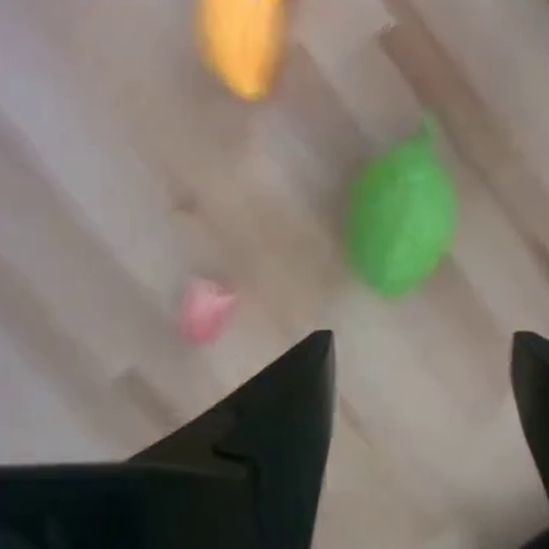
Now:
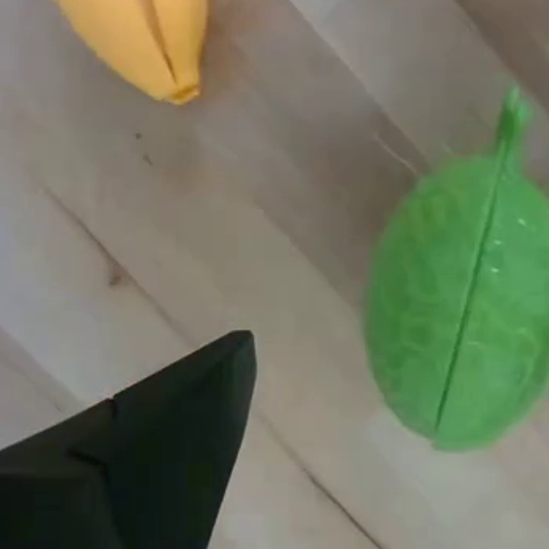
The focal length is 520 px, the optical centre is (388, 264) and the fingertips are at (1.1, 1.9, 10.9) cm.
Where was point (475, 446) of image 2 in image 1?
[396, 296]
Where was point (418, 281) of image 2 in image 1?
[374, 211]
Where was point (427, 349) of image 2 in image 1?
[378, 246]
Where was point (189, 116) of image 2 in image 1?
[248, 112]
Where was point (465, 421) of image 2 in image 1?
[393, 279]
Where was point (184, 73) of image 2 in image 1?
[261, 85]
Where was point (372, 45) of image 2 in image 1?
[354, 86]
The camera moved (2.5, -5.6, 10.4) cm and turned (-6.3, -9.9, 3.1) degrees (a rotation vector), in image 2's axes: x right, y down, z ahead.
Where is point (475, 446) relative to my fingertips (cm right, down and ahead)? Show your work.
Same point in image 1: (396, 296)
Lens distortion: small
Without the rotation = (396, 296) rotated by (6.3, 9.9, -3.1) degrees = (487, 236)
Shift in y = 236 - 446 = -210 px
Pixels from centre = 236 - 264 = -28 px
Depth = (focal length * move down - pixels from centre * move ahead) / shift = (520 * (-5.6) - (-28) * 10.4) / (-210) = (-2912 - (-291.2)) / (-210) = -2620.8 / (-210) = 12.5 cm
Right of the camera = (x - centre x) * depth / focal length = (475 - 388) * 12.5 / 520 = 2.1 cm
Down from the camera = (y - centre y) * depth / focal length = (446 - 264) * 12.5 / 520 = 4.4 cm
From the fingertips = (right, down, depth) - fingertips = (2.1, 4.4, 12.5) - (1.1, 1.9, 10.9) = (1.0, 2.5, 1.6) cm
Would the fingertips close on that exact spot? no
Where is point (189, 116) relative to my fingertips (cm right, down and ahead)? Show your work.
Same point in image 1: (248, 112)
Lens distortion: small
Without the rotation = (248, 112) rotated by (6.3, 9.9, -3.1) degrees = (328, 59)
Shift in x = 328 - 189 = 139 px
Pixels from centre = 328 - 388 = -60 px
Depth = (focal length * move right - pixels from centre * move ahead) / shift = (520 * 2.5 - (-60) * 10.4) / 139 = (1300 - (-624)) / 139 = 1924 / 139 = 13.8 cm
Right of the camera = (x - centre x) * depth / focal length = (189 - 388) * 13.8 / 520 = -5.3 cm
Down from the camera = (y - centre y) * depth / focal length = (116 - 264) * 13.8 / 520 = -3.9 cm
From the fingertips = (right, down, depth) - fingertips = (-5.3, -3.9, 13.8) - (1.1, 1.9, 10.9) = (-6.4, -5.8, 2.9) cm
Would the fingertips close on that exact spot? no
